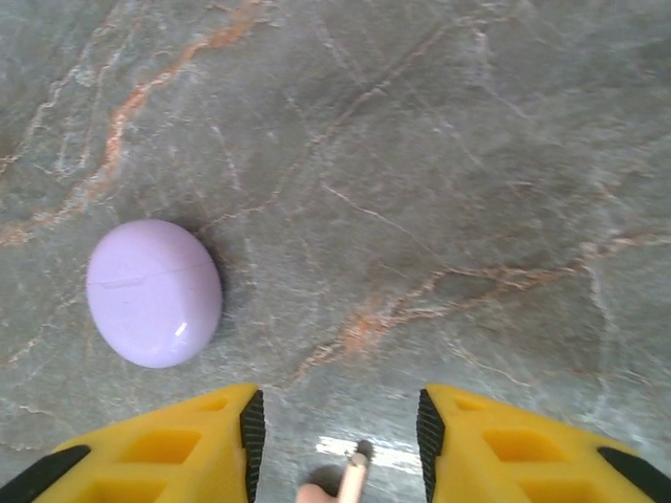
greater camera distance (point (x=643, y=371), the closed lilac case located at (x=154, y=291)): closed lilac case located at (x=154, y=291)
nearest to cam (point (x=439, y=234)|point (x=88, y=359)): point (x=439, y=234)
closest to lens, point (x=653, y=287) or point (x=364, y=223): point (x=653, y=287)
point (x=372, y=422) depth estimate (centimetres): 12.5
